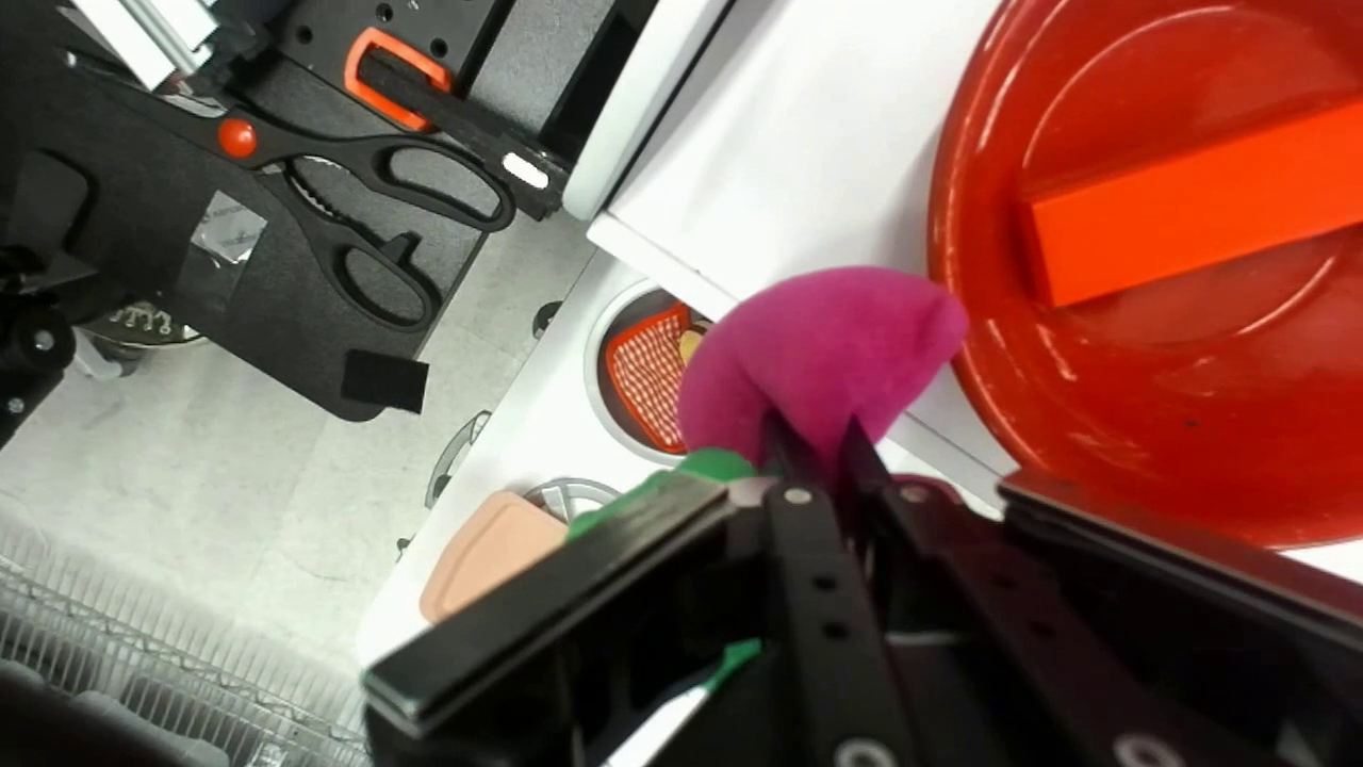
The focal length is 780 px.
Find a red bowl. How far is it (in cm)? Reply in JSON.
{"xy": [1183, 446], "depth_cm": 20.0}
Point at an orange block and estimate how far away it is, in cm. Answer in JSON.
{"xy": [1193, 204], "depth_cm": 18.3}
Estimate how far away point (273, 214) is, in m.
0.357
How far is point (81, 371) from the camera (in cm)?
117.8
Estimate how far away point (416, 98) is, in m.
0.305
